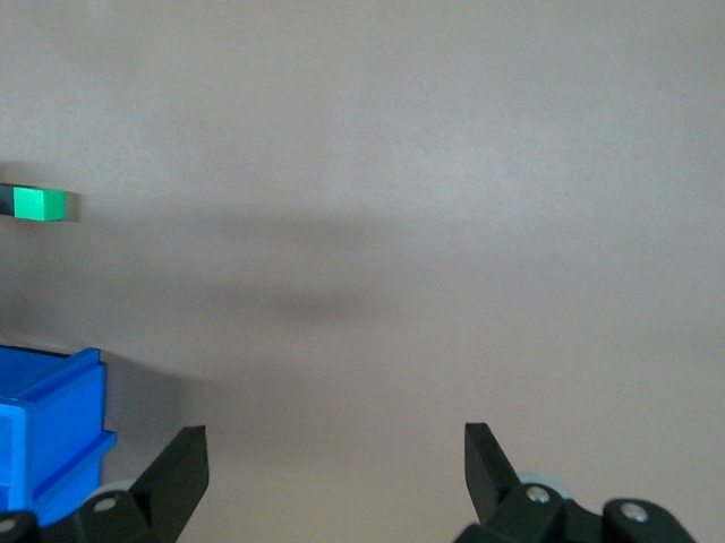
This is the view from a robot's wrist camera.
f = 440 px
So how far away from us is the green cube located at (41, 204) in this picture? 0.496m.
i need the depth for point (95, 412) 0.562m.
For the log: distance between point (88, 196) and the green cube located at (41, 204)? 0.051m.
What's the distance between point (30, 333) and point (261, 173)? 0.380m.
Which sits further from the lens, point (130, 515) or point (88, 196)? Point (88, 196).
